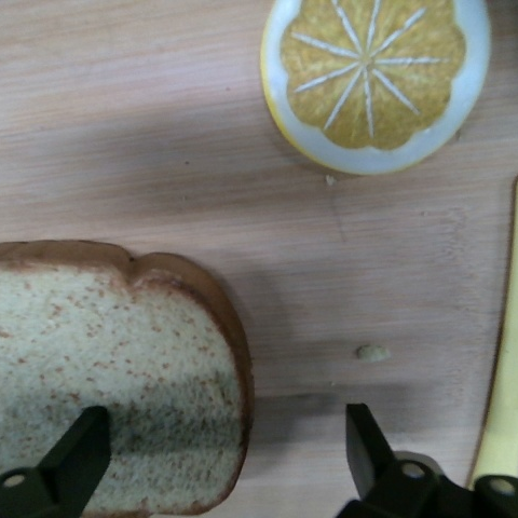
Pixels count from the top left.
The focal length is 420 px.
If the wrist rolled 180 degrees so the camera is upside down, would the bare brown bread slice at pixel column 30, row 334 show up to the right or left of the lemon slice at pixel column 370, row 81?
right
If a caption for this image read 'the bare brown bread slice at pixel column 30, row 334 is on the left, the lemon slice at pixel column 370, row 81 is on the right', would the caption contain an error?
no
